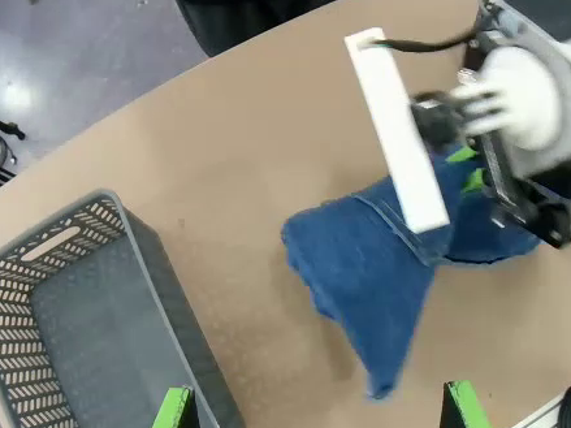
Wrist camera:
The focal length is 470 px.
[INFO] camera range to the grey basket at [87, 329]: 541 mm
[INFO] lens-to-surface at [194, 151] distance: 584 mm
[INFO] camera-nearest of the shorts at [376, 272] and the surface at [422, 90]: the shorts at [376, 272]
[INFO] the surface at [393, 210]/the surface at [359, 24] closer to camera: the surface at [393, 210]
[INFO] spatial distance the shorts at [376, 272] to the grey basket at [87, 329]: 410 mm
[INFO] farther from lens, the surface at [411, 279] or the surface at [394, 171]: the surface at [411, 279]
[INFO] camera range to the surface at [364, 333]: 285 mm
